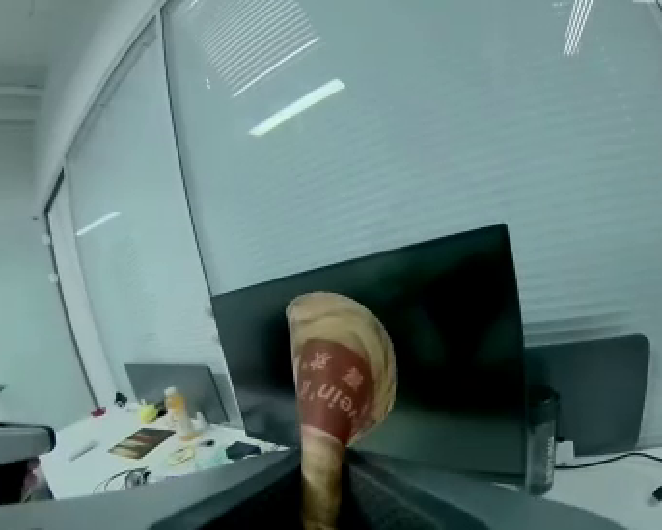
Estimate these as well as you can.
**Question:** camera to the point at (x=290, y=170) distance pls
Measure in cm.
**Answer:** Looks like 66.3cm.

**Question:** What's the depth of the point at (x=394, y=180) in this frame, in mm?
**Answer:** That's 550mm.

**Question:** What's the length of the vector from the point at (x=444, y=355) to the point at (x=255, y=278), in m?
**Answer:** Roughly 0.533m.

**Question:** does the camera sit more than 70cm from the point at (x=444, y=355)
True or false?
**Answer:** False

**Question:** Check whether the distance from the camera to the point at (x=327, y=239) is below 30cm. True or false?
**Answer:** False

